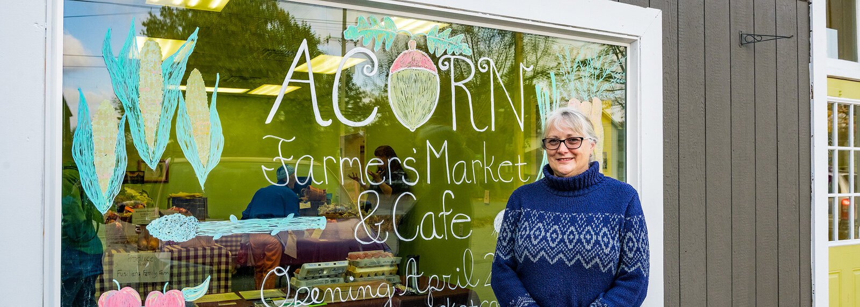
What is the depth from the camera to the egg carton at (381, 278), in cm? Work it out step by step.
Opposite edges: (347, 280), (401, 280)
True size across the view ≈ 24.9 cm
Apparent size = 401 − 347 = 54 px
Focal length ≈ 630 px
Depth = focal length × true size / apparent size = 630 × 24.9 / 54 = 290.5 cm
